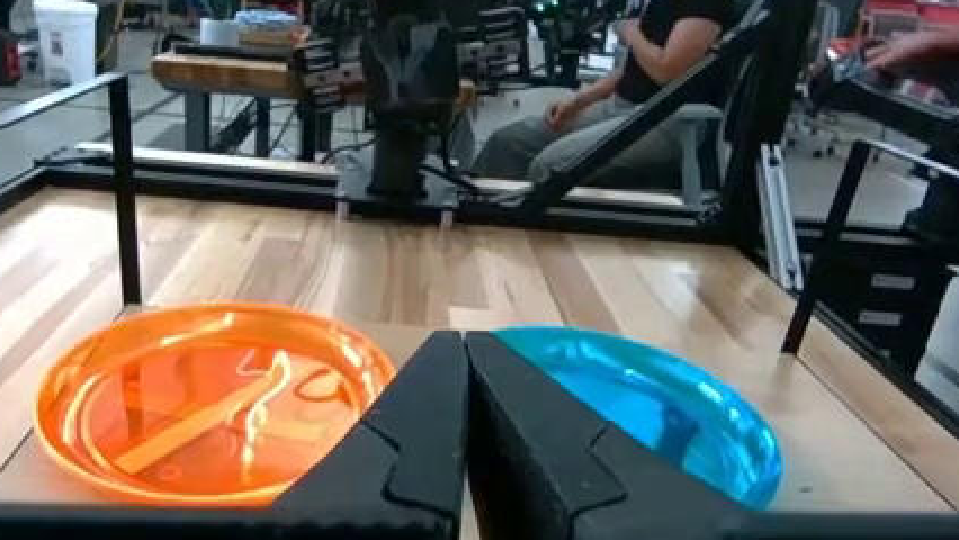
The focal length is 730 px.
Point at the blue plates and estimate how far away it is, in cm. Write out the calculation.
Position in the image: (649, 406)
Edge pixels: (553, 326), (781, 478)
Size in the image = √((781 − 553)² + (478 − 326)²) = 274 px
True size ≈ 13.7 cm
Depth = focal length × true size ÷ size in the image = 730 × 13.7 ÷ 274 = 36.5 cm
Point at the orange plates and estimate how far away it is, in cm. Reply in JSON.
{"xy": [214, 399], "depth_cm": 34.4}
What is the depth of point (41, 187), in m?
0.749
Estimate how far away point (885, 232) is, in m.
0.813
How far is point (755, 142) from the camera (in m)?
0.742
